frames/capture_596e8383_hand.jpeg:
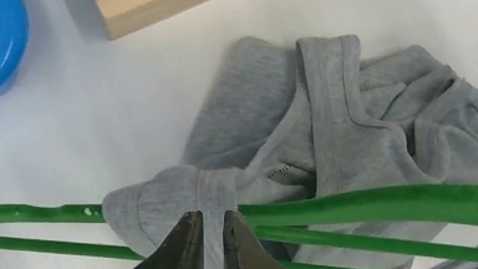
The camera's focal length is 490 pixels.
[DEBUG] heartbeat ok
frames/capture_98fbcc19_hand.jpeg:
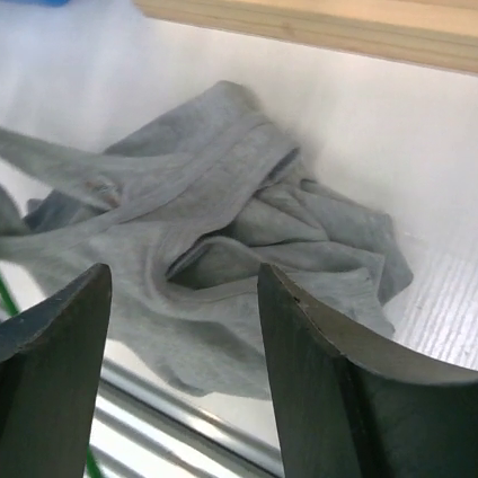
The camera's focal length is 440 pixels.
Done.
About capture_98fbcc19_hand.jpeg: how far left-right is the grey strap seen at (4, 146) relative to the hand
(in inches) 4.9 in to the left or so.
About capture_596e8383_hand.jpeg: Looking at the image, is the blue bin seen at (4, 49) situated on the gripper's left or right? Left, no doubt.
